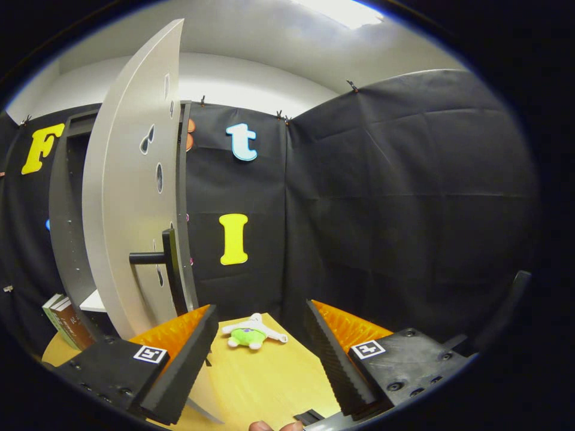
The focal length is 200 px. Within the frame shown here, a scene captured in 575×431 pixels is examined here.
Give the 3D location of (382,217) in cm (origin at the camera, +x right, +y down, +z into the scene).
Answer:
(39.0, 0.6, 73.9)

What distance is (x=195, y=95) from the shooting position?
0.94 m

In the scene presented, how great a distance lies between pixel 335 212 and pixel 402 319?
2.193 feet

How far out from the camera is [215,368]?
42.4cm

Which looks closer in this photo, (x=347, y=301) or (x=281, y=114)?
(x=347, y=301)

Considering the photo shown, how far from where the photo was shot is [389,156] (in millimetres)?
697

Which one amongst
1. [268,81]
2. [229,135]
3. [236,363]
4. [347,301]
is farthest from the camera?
[268,81]

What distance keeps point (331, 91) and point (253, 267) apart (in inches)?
82.77

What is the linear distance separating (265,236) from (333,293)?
21.86 inches

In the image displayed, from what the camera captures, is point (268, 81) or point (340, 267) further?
point (268, 81)

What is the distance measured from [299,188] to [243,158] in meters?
0.39

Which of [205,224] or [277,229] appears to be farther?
[277,229]

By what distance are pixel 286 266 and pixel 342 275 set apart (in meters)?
0.44

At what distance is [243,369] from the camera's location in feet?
1.46

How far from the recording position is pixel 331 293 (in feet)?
3.14

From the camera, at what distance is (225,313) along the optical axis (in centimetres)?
103.1

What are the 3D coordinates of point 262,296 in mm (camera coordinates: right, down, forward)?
(-153, 604, 1178)

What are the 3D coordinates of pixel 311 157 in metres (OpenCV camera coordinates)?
(0.148, -0.387, 1.092)

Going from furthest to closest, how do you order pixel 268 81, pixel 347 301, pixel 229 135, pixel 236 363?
pixel 268 81
pixel 229 135
pixel 347 301
pixel 236 363

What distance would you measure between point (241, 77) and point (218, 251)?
1.47m

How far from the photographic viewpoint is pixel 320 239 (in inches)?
41.10

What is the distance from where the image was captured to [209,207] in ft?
3.23

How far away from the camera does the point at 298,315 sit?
1.16 meters
